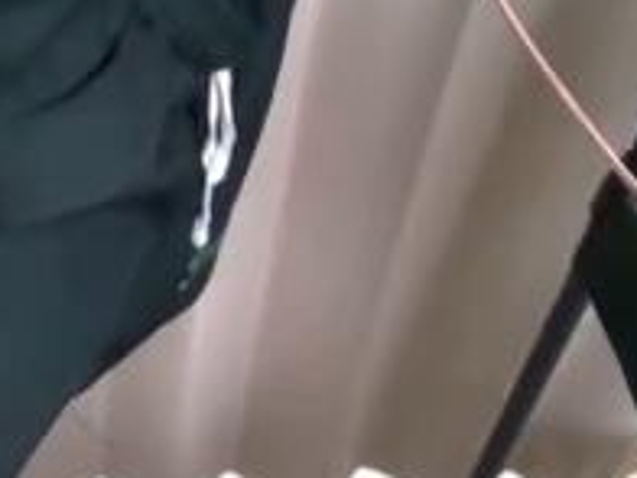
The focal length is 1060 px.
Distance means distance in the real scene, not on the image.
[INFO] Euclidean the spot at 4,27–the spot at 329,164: 0.635 m.
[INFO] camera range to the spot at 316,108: 1.064 m.
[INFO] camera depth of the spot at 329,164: 1.110 m.
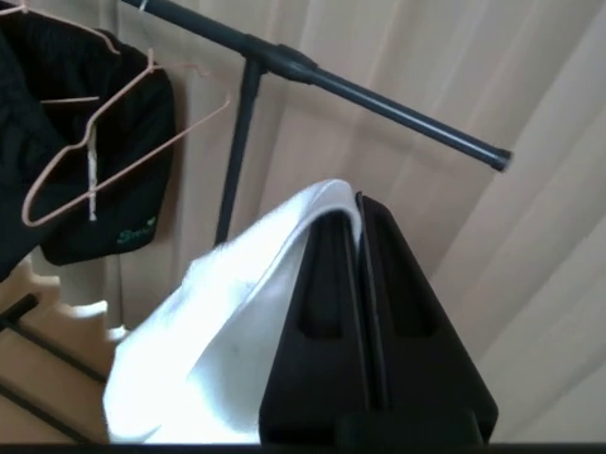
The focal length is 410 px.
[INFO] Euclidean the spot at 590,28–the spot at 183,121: 0.743 m.
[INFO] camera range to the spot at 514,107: 0.595 m.
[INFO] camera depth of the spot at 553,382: 0.808 m.
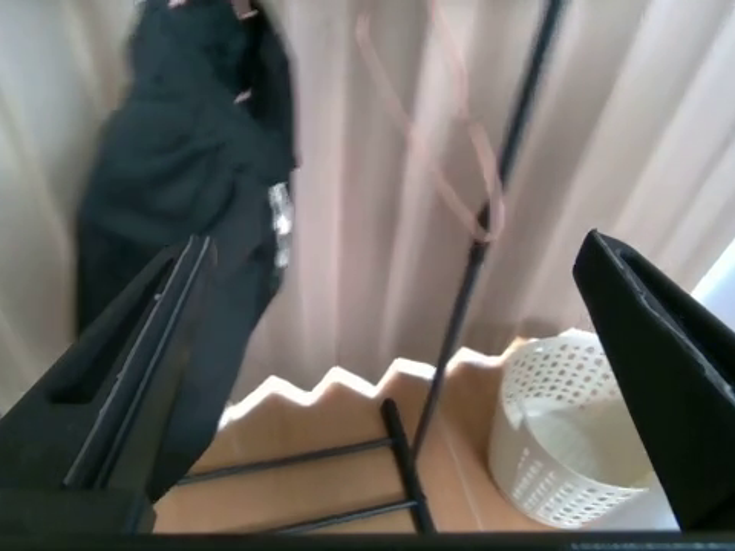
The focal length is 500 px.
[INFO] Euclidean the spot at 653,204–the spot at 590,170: 0.226 m.
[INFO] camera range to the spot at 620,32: 0.844 m.
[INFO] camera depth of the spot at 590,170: 1.051 m.
